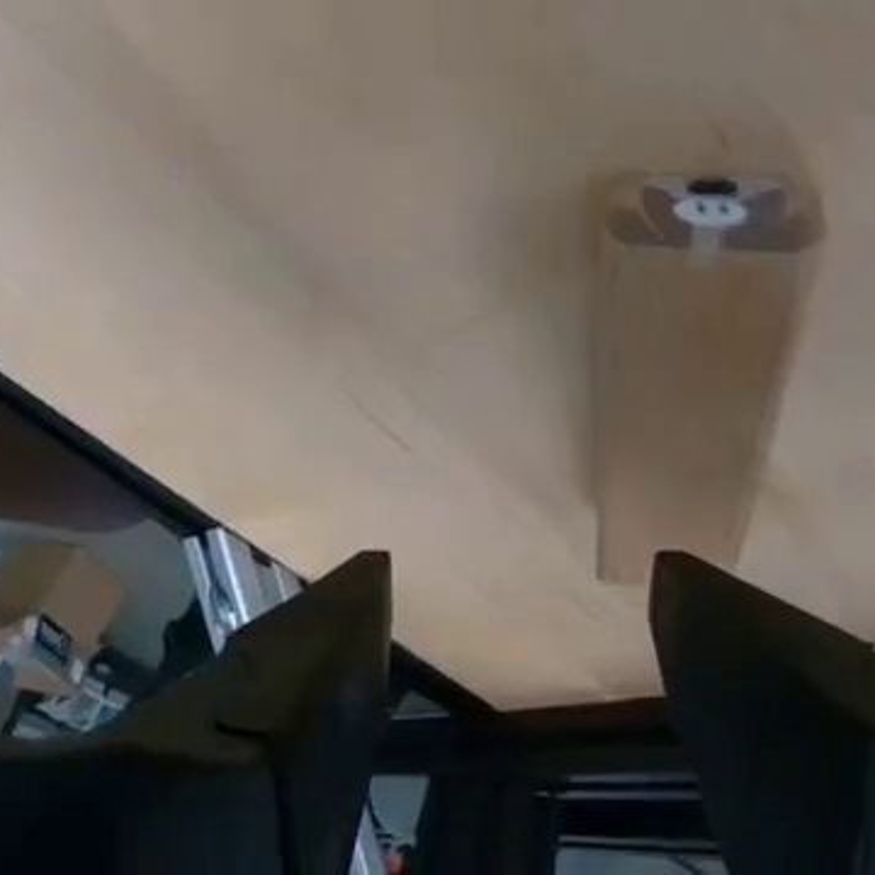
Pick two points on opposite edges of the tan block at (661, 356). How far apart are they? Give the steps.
True span ≈ 2.6 cm
Edges: (591, 349), (787, 369)
Span in pixels = √((787 − 591)² + (369 − 349)²) = 197 px
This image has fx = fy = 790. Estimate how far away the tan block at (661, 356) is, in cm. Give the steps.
Distance from the camera = focal length × true span / span in pixels = 790 × 2.6 / 197 = 10.4 cm
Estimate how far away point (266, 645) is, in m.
0.074
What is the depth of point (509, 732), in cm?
23.7
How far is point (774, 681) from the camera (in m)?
0.073
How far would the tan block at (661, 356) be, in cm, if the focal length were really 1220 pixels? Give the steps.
Distance from the camera = focal length × true span / span in pixels = 1220 × 2.6 / 197 = 16.1 cm
